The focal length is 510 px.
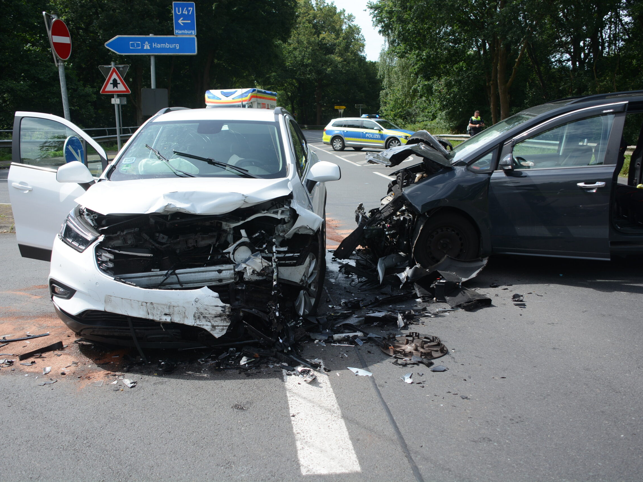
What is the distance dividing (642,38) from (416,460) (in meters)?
24.7

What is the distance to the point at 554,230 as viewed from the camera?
17.8 ft

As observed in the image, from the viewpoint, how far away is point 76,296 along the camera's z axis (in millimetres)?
3657

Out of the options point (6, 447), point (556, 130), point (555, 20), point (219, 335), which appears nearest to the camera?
point (6, 447)

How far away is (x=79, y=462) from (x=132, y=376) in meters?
0.97

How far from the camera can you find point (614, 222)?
5.42 metres

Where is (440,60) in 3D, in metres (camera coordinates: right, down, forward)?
(7.21, -11.00, 31.21)

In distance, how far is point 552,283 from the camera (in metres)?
5.66

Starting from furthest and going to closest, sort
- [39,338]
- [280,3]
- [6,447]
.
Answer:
[280,3]
[39,338]
[6,447]

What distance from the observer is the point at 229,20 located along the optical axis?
39.6 meters

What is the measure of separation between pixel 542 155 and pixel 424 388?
339cm

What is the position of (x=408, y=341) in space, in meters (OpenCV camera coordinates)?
(0.70, 0.80, 4.12)

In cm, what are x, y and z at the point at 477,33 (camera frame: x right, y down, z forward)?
(753, -1006, 2489)

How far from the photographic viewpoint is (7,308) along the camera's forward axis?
4.88 meters

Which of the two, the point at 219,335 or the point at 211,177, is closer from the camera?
the point at 219,335

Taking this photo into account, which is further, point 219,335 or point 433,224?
point 433,224

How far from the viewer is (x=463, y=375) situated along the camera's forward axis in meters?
3.60

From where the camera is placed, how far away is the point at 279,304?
4.05m

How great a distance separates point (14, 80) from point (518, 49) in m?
24.8

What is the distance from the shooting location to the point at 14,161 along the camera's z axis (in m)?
5.25

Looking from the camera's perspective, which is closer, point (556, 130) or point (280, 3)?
point (556, 130)

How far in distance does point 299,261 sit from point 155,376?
52.6 inches

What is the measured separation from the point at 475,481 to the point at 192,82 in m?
45.4
